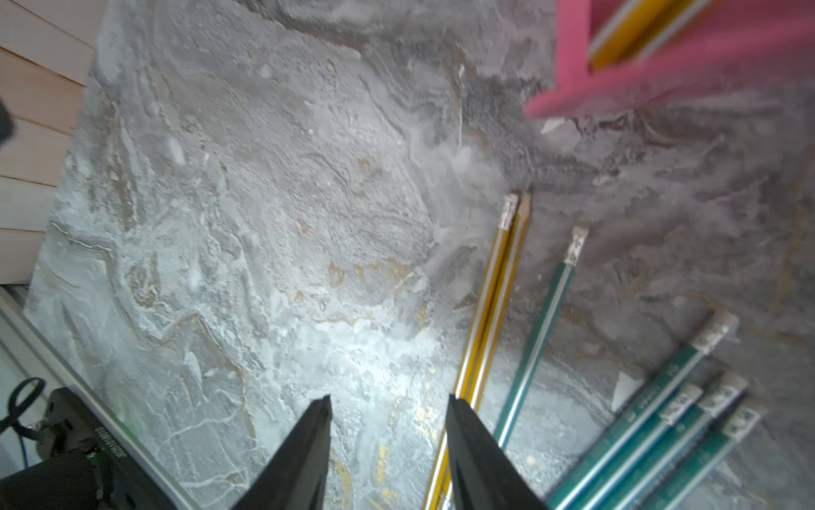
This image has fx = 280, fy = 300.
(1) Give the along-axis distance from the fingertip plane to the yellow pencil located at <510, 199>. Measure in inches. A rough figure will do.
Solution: 4 in.
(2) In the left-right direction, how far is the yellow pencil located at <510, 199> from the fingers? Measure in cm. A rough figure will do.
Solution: Right by 7 cm.
